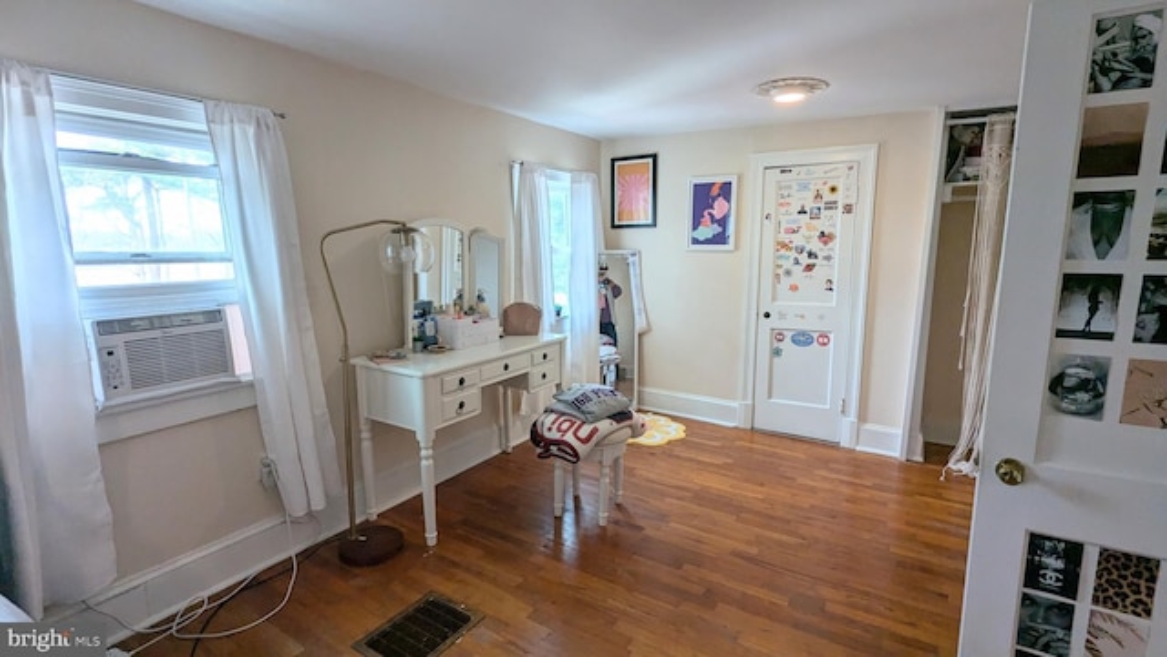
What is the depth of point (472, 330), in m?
3.041
